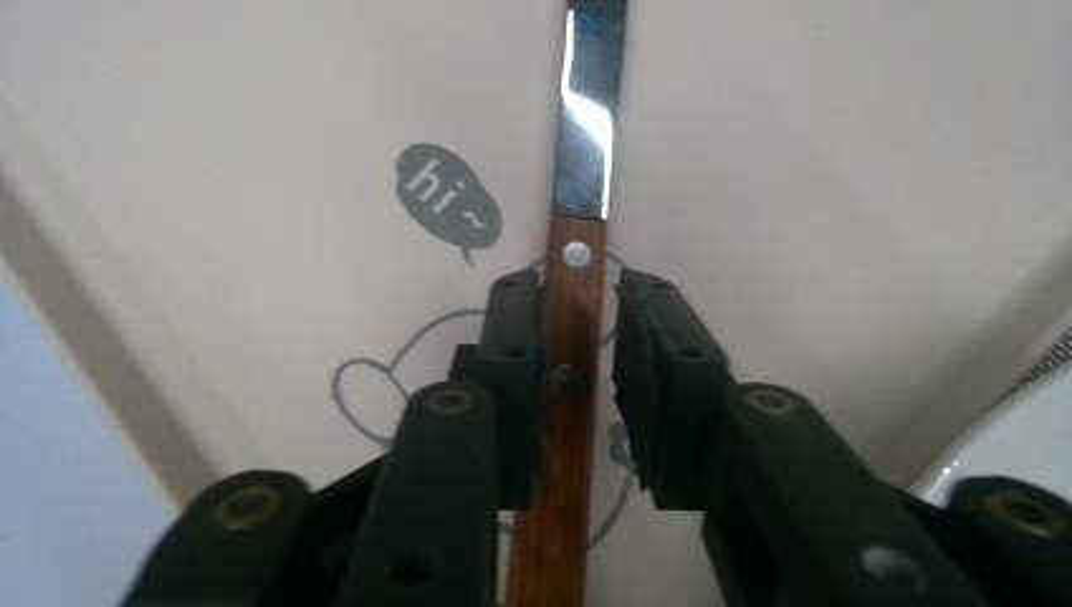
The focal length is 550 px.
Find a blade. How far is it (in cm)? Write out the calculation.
Pixel: (585, 110)
Opposite edges: (562, 105), (615, 110)
Size in the image = √((615 - 562)² + (110 - 105)²) = 53 px
Physical size ≈ 1.2 cm
Depth = focal length · physical size / size in the image = 550 · 1.2 / 53 = 12.5 cm
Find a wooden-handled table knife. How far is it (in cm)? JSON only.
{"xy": [549, 552], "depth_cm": 9.6}
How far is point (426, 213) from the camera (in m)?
0.13
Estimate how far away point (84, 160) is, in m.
0.13
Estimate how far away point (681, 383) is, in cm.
7.4
